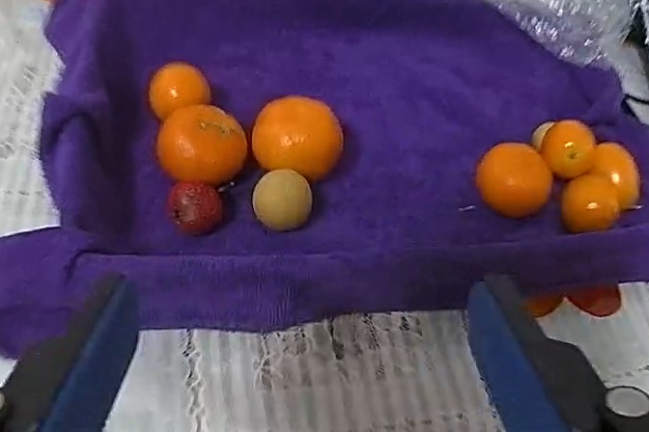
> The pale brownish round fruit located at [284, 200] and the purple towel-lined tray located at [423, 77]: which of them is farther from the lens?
purple towel-lined tray
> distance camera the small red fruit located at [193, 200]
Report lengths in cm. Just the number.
25
